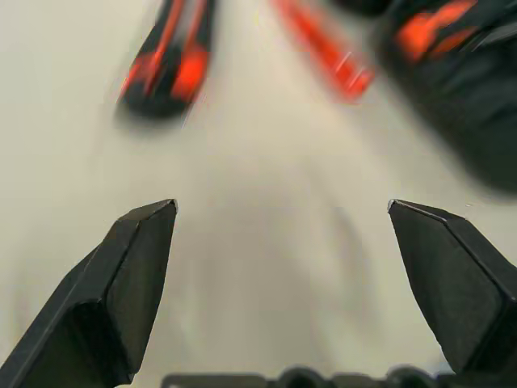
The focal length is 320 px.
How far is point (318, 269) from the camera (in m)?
0.143
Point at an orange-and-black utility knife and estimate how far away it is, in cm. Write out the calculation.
Location: (167, 72)
Edges: (145, 41), (206, 71)
Apparent span = √((206 − 145)² + (71 − 41)²) = 68 px
Real span ≈ 3.7 cm
Distance = focal length × real span / apparent span = 320 × 3.7 / 68 = 17.4 cm
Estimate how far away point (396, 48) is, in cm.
18.1
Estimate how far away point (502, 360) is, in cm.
6.2
